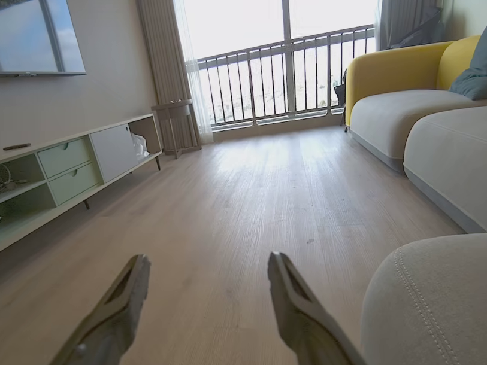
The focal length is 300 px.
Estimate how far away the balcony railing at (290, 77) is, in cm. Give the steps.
Physical size ≈ 75.0 cm
Edges: (284, 41), (298, 114)
Apparent size = √((298 − 284)² + (114 − 41)²) = 74 px
Depth = focal length × physical size ÷ apparent size = 300 × 75.0 ÷ 74 = 304.1 cm
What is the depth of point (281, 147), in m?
2.56
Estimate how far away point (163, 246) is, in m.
1.28
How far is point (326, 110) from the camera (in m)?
3.13
